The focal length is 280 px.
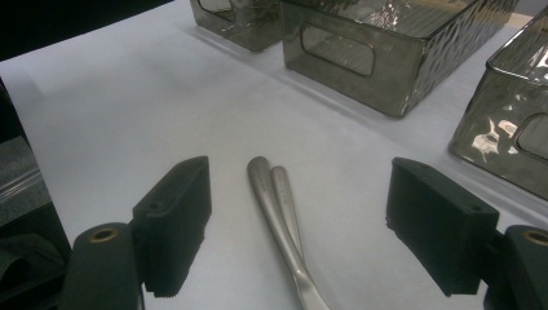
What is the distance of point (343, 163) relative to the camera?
0.23 metres

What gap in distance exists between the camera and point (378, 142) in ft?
0.79

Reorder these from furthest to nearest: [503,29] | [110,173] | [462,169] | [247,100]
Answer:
[503,29]
[247,100]
[110,173]
[462,169]

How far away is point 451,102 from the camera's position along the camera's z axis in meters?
0.26

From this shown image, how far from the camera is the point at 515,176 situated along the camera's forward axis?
0.633 feet

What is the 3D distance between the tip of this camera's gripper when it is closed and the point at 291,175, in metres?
0.11

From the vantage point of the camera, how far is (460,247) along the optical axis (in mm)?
68

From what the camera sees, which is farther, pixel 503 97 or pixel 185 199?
pixel 503 97

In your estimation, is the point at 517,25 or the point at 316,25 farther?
the point at 517,25

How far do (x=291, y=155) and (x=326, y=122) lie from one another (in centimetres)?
5.2

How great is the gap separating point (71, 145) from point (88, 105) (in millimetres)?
65

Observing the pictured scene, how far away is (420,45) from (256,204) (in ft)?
0.54

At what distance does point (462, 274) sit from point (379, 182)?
0.482 feet

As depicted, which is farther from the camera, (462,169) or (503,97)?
(462,169)

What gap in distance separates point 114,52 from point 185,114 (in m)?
0.20

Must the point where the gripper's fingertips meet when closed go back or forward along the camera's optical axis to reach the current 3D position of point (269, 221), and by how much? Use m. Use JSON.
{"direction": "forward", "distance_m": 0.085}

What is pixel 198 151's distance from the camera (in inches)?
9.97

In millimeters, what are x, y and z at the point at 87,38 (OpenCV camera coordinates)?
(-293, -184, 439)

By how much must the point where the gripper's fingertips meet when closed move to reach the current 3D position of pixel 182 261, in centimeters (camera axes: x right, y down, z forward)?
(-3.3, 2.2, -3.8)

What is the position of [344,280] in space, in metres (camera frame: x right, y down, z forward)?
(0.043, 0.076, 0.170)

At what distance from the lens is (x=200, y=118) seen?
0.28 m

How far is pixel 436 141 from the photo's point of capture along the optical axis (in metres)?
0.23

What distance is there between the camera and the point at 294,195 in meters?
0.21

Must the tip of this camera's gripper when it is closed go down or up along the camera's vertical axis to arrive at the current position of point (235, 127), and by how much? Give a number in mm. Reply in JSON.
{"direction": "up", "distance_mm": 33}

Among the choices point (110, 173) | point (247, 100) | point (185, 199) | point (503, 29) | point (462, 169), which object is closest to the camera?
point (185, 199)

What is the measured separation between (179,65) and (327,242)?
28.9cm

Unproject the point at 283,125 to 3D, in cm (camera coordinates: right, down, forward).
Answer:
(0.9, -2.7, 26.5)
